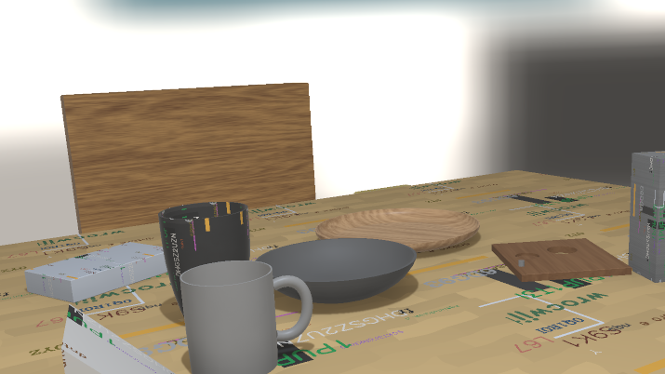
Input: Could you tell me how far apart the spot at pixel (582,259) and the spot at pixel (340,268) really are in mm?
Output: 299
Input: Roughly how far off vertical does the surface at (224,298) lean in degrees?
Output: 0
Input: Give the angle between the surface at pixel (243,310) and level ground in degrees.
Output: 90
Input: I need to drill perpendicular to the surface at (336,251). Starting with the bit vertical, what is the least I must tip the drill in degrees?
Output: 51
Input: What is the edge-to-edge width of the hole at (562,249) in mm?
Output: 38
